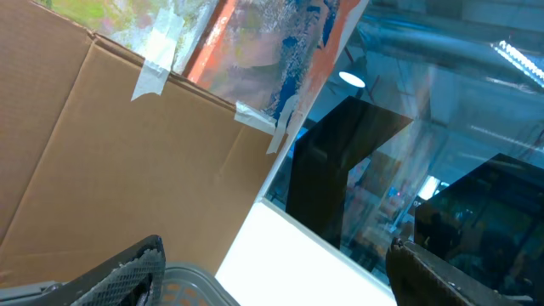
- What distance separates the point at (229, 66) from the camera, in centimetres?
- 58.6 cm
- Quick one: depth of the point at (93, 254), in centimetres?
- 53.1 cm
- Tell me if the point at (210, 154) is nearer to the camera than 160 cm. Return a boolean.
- True
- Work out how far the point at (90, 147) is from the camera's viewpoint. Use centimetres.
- 44.0 cm
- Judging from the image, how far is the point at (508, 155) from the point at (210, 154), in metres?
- 0.693 m
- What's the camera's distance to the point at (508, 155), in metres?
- 0.632 m
